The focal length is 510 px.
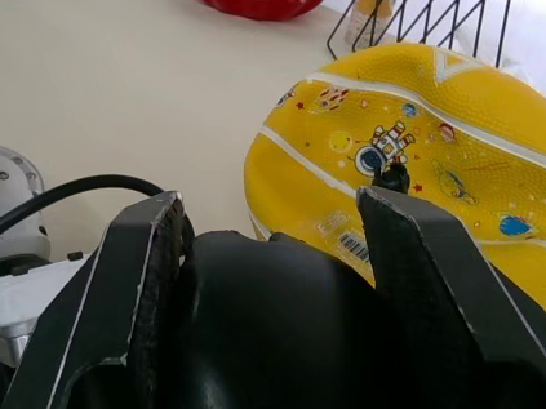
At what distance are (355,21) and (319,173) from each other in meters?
0.508

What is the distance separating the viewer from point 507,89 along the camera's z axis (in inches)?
10.11

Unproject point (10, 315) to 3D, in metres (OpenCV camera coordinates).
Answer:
(-0.090, 0.038, 0.167)

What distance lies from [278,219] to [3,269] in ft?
0.471

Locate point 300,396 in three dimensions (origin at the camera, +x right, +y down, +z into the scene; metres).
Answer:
(0.003, 0.024, 0.067)

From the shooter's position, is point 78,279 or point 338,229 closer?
point 78,279

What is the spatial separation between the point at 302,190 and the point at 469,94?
0.322 ft

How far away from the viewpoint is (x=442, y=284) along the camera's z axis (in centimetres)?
6.8

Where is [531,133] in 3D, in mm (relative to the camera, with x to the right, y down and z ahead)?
(119, -33, 245)

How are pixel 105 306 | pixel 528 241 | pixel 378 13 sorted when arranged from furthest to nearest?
pixel 378 13, pixel 528 241, pixel 105 306

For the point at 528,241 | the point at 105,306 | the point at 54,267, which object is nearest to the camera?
the point at 105,306

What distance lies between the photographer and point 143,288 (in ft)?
0.217

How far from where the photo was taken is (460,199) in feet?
0.856

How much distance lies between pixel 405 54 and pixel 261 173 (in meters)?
0.103

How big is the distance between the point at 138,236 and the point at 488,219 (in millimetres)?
218

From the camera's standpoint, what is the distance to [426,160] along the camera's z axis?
268mm

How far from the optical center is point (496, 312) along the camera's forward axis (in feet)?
0.212

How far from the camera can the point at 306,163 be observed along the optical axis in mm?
294

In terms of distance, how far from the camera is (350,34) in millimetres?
732

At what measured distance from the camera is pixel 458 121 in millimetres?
259

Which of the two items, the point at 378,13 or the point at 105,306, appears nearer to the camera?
the point at 105,306

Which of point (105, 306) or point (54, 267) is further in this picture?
point (54, 267)

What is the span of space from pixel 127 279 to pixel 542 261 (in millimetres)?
225
